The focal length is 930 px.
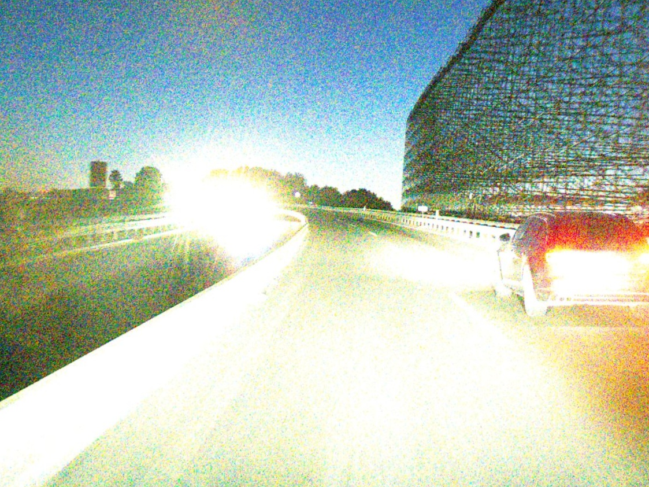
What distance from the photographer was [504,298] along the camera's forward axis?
15.5 m

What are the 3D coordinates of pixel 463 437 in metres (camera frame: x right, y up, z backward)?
(0.92, -1.22, -6.19)

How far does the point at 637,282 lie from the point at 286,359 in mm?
4583

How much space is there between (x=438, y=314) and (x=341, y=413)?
254 inches

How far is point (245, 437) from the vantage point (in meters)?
6.36

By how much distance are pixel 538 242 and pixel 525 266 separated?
1.42 ft

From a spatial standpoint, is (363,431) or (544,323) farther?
(544,323)

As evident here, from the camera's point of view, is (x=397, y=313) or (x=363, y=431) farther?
(x=397, y=313)

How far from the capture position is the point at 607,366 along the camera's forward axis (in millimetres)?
8882

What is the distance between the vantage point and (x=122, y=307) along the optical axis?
1403cm

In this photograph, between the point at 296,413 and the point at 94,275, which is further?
the point at 94,275

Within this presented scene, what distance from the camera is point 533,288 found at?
511 inches

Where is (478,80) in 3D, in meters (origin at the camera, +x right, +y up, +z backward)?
(13.02, 13.20, -78.10)

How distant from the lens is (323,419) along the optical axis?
265 inches

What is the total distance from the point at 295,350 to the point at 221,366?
1.11m

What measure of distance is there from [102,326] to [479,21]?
68875 mm

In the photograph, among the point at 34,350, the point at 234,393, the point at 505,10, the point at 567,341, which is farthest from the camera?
the point at 505,10

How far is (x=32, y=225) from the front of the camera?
26.6 meters

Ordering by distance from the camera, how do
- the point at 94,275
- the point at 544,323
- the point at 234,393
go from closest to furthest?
the point at 234,393 → the point at 544,323 → the point at 94,275

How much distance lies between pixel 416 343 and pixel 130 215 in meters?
30.1

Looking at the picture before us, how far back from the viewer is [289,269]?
22.0 meters

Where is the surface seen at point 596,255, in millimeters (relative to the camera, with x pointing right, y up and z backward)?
(3328, -149, -11203)

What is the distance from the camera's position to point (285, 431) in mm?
6479
